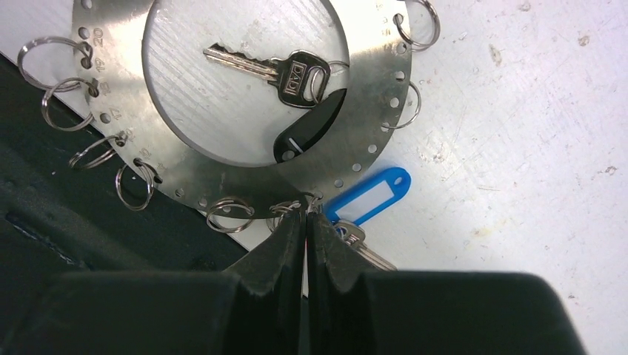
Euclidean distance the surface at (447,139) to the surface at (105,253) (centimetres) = 18
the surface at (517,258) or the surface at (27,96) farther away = surface at (517,258)
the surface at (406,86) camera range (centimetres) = 14
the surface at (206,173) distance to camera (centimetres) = 15
